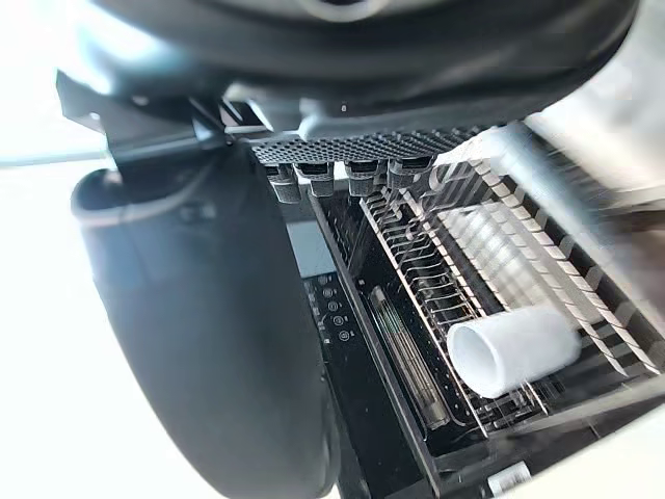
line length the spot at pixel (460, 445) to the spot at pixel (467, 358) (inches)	4.8
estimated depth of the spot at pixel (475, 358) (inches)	15.3
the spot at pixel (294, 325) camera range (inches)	2.7
